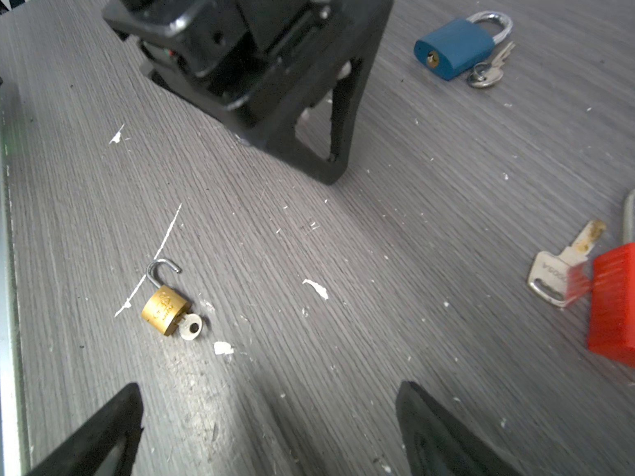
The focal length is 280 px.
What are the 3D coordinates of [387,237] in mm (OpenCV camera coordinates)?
(38, 0, 169)

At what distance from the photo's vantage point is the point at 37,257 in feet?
0.550

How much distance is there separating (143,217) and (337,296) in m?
0.142

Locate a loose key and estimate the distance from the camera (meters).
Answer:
(562,267), 0.160 meters

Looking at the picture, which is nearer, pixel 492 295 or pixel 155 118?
pixel 492 295

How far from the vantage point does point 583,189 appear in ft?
0.588

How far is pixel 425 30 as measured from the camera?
0.782 ft

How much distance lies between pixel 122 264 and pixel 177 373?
79 mm

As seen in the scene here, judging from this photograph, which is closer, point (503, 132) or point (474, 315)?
point (474, 315)

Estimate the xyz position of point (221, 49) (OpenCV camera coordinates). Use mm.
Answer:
(-28, -50, 75)

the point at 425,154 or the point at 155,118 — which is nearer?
the point at 425,154

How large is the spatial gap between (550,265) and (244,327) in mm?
161

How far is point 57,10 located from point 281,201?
1.322 ft

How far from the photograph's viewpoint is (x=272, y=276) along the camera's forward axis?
0.161 metres

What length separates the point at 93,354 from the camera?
14.3cm

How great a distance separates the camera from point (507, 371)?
0.468 feet

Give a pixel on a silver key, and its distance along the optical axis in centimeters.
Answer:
(191,327), 14.6 centimeters

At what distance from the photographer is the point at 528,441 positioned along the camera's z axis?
13.2 centimetres

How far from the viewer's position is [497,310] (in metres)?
0.153
